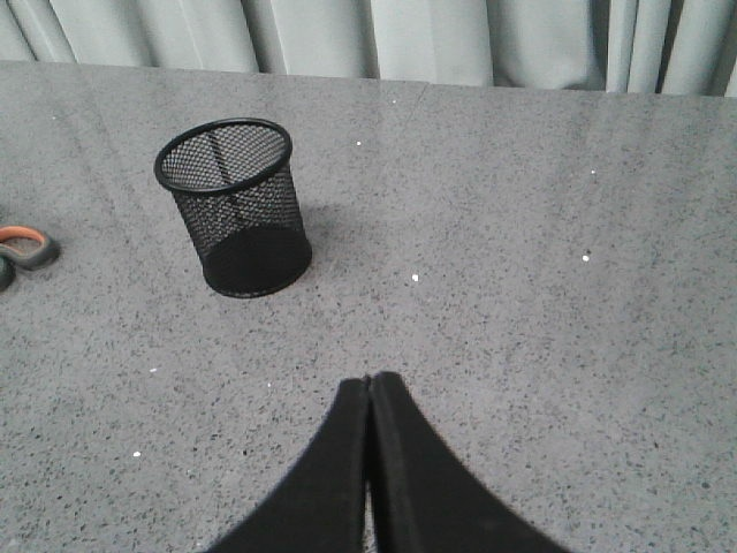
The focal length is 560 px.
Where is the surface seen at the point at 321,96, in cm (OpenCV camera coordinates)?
(-5.6, -18.5, 62.1)

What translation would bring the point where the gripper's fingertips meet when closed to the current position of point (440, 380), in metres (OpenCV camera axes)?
(0.039, 0.037, 0.215)

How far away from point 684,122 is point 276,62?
45.5 centimetres

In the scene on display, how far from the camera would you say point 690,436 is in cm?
29.3

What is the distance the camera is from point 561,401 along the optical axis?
31.5 centimetres

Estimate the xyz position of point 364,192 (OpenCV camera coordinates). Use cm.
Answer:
(-0.7, -6.1, 48.1)

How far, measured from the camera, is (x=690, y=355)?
1.080 feet

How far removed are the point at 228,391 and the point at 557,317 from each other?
0.210 metres

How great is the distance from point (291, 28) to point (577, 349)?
0.477 m

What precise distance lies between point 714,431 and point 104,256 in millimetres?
431

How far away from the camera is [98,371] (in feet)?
1.193

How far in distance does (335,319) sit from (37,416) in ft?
0.617

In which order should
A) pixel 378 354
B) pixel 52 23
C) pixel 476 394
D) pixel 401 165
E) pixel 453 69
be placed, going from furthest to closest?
pixel 52 23, pixel 453 69, pixel 401 165, pixel 378 354, pixel 476 394

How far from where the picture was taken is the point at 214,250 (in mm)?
376

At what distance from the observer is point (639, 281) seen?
14.78 inches

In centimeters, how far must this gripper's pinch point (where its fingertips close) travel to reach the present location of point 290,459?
20.6

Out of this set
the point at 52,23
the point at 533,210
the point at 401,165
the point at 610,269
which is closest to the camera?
the point at 610,269

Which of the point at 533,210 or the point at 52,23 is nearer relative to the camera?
the point at 533,210

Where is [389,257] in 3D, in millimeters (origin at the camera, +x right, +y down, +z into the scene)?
(12, -5, 417)

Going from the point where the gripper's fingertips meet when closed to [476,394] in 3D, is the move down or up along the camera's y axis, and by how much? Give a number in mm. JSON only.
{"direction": "down", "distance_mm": 43}

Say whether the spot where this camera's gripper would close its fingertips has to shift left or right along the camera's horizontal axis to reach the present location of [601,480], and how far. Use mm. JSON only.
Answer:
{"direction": "right", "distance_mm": 112}

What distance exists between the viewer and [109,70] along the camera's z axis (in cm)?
72.9

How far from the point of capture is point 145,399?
344mm

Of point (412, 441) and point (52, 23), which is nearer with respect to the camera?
point (412, 441)

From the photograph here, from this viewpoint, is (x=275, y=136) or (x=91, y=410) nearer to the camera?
(x=91, y=410)

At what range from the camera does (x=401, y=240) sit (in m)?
0.430

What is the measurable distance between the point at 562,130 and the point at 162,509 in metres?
0.439
